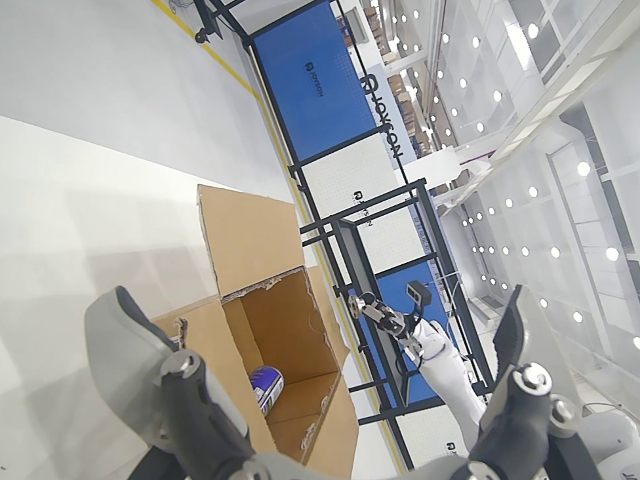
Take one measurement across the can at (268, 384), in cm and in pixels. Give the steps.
Physical size ~ 6.8 cm
Edges: (262, 366), (275, 402)
Size in pixels = sqrt((275 - 262)**2 + (402 - 366)**2) = 38 px
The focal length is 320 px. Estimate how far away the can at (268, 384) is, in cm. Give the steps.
Distance = focal length * physical size / size in pixels = 320 * 6.8 / 38 = 57.3 cm
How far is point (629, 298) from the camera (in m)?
4.54
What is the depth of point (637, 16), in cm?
315.9
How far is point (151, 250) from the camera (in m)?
0.46
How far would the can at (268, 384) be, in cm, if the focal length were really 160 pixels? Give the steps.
Distance = focal length * physical size / size in pixels = 160 * 6.8 / 38 = 28.6 cm
